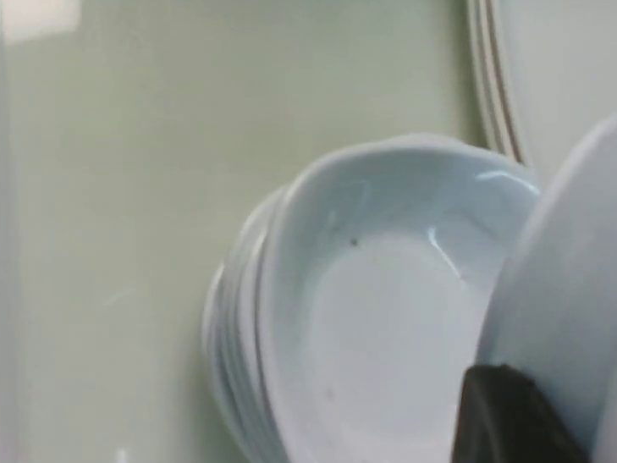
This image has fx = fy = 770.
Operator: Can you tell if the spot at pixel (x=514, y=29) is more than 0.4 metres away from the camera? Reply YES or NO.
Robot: NO
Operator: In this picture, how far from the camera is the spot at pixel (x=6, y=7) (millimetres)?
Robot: Maybe 264 millimetres.
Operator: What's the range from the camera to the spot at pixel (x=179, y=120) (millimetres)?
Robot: The camera is 290 millimetres from the spot at pixel (x=179, y=120).
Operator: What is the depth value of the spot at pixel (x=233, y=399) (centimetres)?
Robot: 23.3 centimetres, roughly.
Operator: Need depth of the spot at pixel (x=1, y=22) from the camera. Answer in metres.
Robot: 0.262 metres from the camera.
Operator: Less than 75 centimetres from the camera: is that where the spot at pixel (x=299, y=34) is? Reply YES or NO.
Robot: YES
